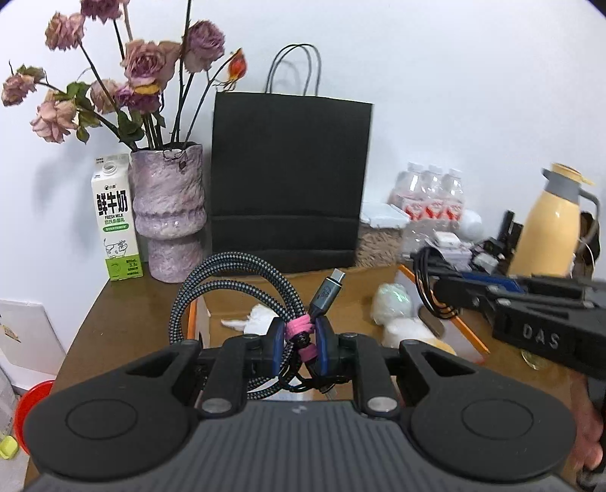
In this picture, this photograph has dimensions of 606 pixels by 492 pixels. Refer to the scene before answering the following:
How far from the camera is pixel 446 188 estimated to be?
0.596 metres

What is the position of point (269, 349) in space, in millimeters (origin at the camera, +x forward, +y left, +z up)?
(100, 12, -36)

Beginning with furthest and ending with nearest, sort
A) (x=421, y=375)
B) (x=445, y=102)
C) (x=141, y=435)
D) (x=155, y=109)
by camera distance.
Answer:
(x=445, y=102) → (x=155, y=109) → (x=421, y=375) → (x=141, y=435)

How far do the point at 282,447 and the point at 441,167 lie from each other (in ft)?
2.226

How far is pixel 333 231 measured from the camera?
0.493 metres

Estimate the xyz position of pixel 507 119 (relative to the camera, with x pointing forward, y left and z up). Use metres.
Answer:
(0.555, -0.567, 0.367)

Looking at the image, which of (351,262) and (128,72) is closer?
(128,72)

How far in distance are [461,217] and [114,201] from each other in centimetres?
74.6

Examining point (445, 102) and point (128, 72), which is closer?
point (128, 72)

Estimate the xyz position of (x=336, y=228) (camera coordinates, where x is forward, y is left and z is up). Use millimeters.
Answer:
(490, -62, 43)

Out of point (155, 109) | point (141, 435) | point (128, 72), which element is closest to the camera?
point (141, 435)

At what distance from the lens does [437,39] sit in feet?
1.456

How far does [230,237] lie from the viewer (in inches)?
18.13

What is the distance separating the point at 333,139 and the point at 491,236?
0.627 m

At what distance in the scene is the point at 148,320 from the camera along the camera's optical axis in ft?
1.257

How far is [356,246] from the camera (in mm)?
519

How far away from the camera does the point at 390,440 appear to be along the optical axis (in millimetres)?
46

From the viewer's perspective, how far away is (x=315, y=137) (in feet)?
1.366

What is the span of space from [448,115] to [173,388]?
27.51 inches

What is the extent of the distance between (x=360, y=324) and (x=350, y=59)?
49.0 centimetres

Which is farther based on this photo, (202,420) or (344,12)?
(344,12)

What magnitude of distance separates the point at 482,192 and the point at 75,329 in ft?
3.967

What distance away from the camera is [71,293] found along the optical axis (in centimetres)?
55.7
